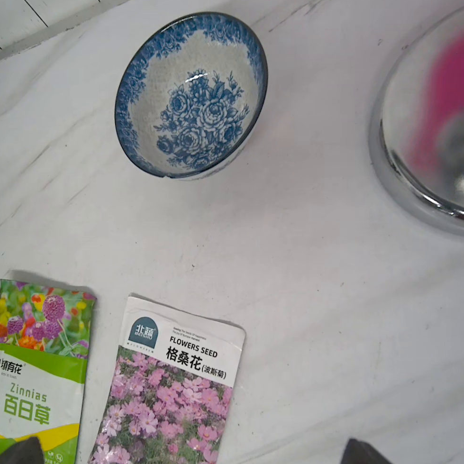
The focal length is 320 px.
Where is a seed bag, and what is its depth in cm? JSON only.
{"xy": [37, 369], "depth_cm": 31.5}
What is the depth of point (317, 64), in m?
0.26
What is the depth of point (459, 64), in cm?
21.0
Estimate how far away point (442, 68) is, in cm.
21.3
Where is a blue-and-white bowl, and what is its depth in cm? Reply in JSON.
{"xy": [192, 89], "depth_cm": 27.8}
